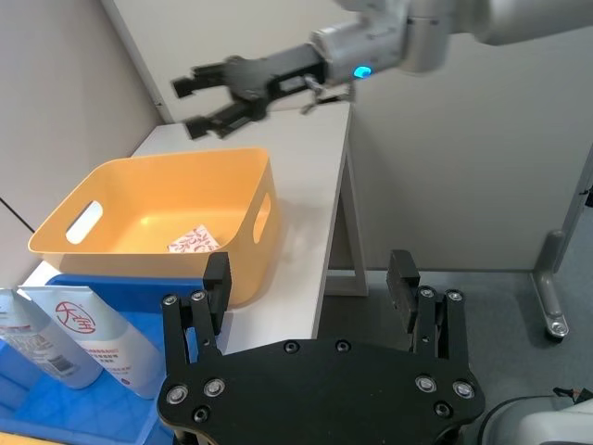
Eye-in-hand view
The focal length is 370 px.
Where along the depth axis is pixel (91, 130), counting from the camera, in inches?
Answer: It's roughly 28.0 in from the lens.
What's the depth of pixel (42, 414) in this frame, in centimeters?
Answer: Somewhere near 41.1 cm.
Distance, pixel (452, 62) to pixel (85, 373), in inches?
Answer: I get 30.9 in.
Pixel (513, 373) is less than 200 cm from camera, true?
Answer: Yes
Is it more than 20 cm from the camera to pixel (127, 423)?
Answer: Yes
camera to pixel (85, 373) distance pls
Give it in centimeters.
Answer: The camera is 41.9 cm from pixel (85, 373).
